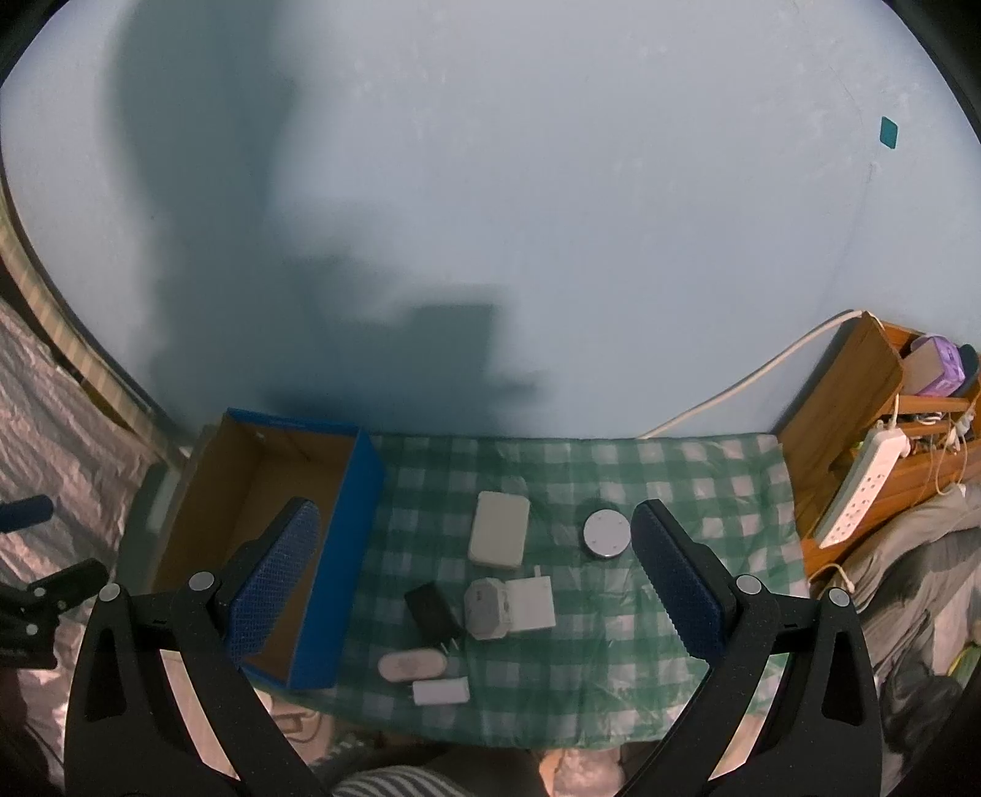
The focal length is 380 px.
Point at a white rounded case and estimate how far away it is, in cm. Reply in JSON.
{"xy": [500, 538], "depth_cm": 40.7}
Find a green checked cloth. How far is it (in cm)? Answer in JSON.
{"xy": [675, 491], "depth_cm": 43.9}
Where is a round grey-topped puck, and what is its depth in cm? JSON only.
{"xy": [606, 534], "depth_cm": 39.5}
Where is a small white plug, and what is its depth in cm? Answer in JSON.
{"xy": [442, 691], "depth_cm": 28.7}
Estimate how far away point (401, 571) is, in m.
0.413
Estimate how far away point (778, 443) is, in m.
0.432
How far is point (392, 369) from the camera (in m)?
0.434
